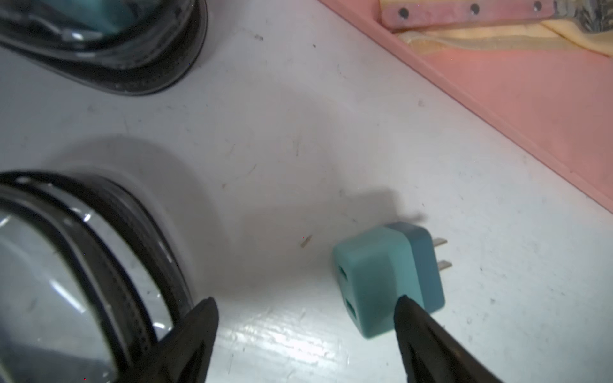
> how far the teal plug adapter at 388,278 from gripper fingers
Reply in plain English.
It's 0.040 m.
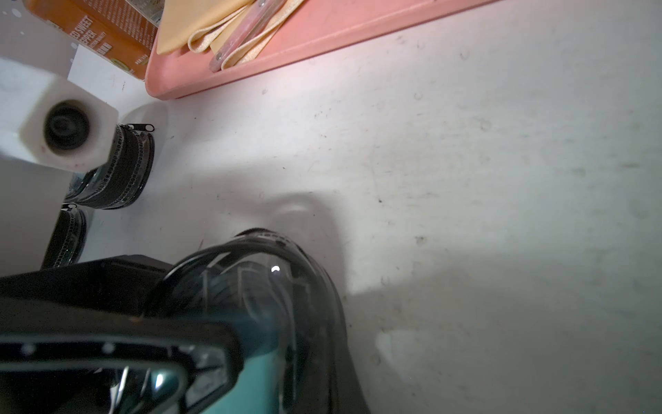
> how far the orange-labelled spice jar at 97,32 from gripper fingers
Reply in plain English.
It's 0.289 m.
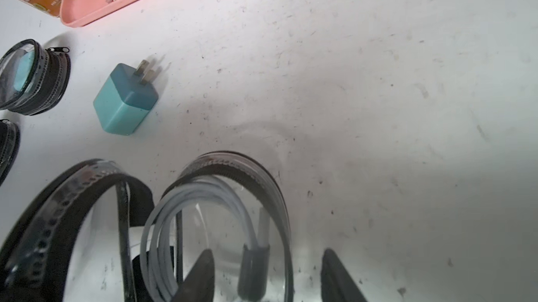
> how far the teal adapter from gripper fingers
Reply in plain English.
It's 0.175 m.
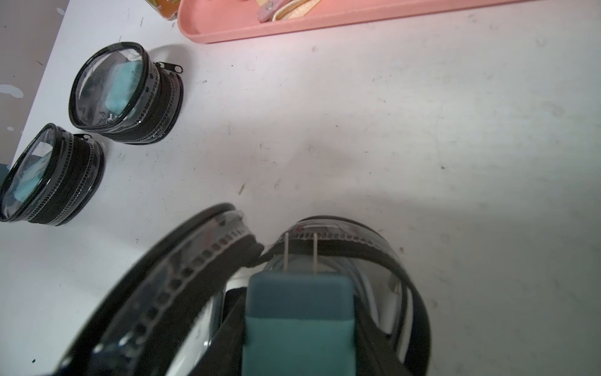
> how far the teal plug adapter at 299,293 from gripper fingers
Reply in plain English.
It's 0.023 m.
